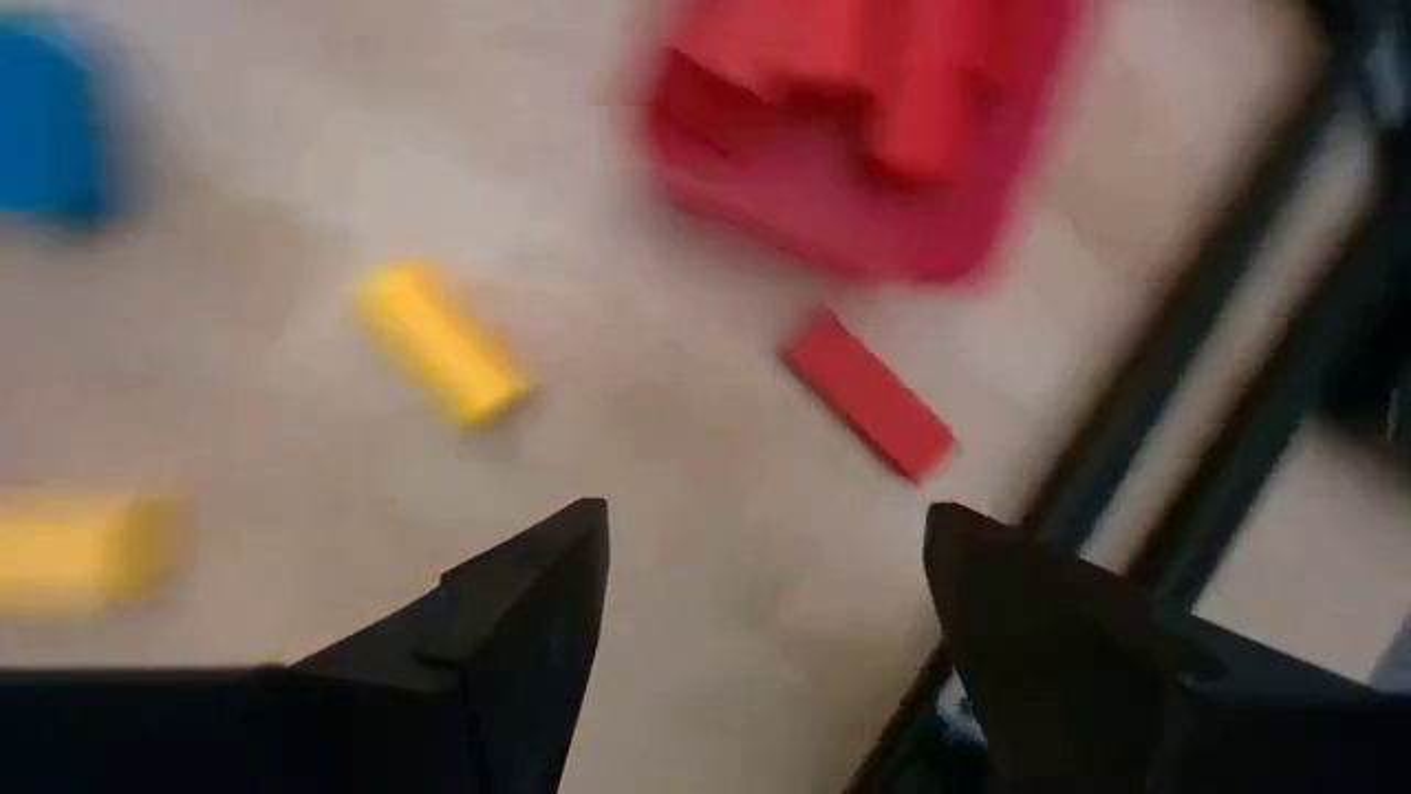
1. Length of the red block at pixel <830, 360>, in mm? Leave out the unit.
75
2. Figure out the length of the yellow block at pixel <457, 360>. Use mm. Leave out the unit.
63
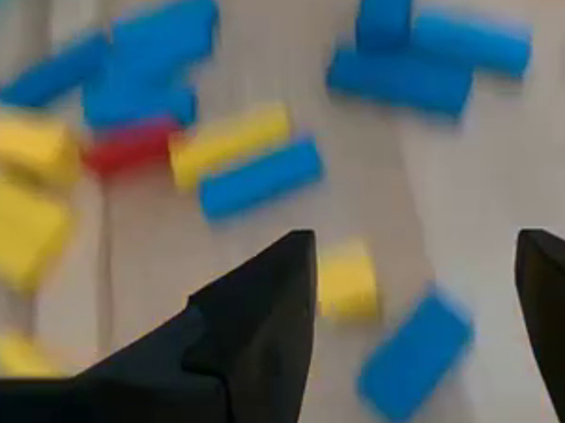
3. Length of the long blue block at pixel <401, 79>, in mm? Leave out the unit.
88
